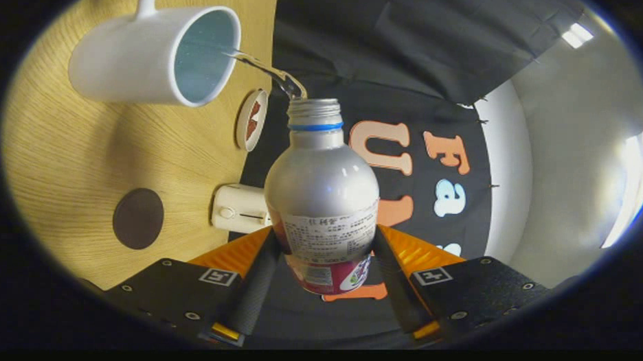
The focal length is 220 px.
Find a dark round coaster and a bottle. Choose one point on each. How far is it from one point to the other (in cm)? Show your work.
Dark round coaster: at (139, 213), depth ≈ 17.6 cm
Bottle: at (322, 185), depth ≈ 10.0 cm
Offset across the image ≈ 20.9 cm
Depth offset = 17.6 - 10.0 = 7.6 cm
Total distance = sqrt(offset across the image^2 + depth offset^2) = sqrt(20.9^2 + 7.6^2) = 22.2 cm
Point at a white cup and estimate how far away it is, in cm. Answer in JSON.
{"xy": [151, 58], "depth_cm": 6.3}
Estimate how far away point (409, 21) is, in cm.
65.1
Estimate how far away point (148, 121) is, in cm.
17.5
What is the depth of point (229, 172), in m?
0.605
